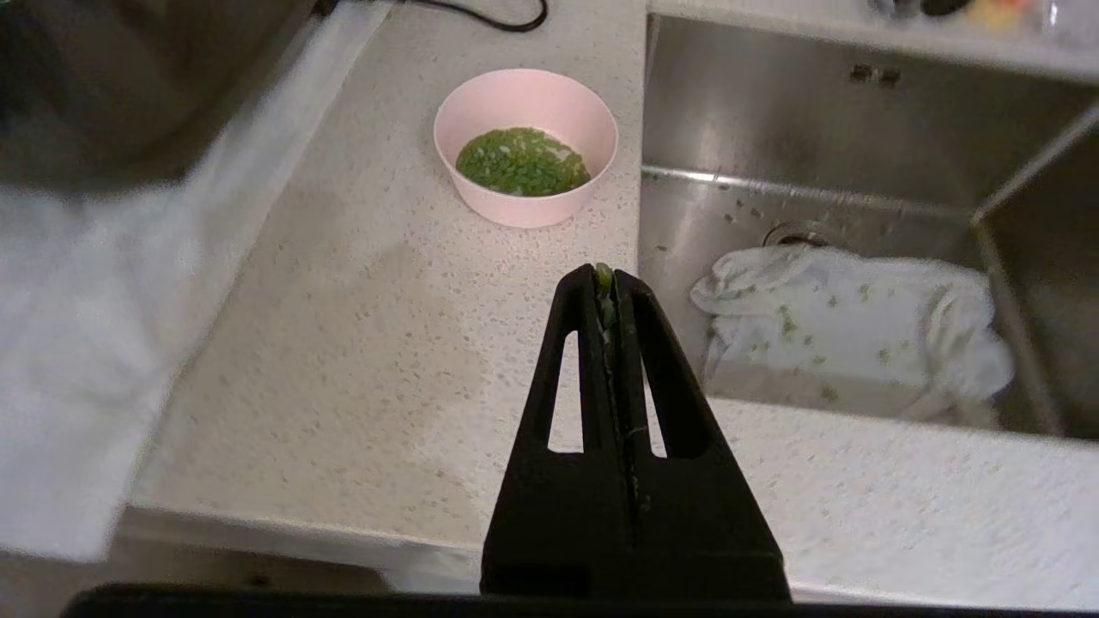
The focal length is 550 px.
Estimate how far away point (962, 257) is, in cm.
61.9
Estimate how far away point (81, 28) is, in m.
0.240
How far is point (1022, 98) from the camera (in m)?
0.534
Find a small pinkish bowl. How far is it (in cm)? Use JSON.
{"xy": [526, 214], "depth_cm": 33.5}
